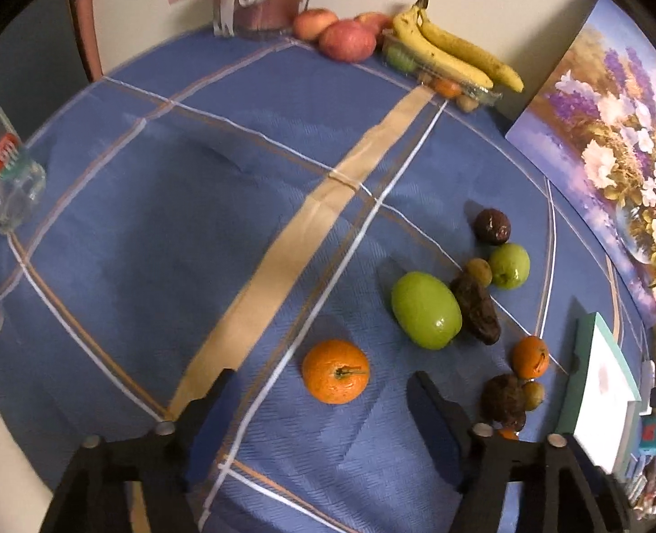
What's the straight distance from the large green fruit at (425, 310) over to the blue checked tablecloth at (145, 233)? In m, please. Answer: 0.199m
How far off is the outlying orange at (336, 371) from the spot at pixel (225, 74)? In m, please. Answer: 0.334m
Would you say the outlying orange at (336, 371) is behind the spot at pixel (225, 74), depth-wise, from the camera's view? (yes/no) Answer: no
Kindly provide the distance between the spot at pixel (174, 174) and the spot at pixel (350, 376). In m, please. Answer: 0.200m
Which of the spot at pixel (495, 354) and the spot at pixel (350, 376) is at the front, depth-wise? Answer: the spot at pixel (350, 376)
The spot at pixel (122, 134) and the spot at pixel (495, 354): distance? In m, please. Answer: 0.404m
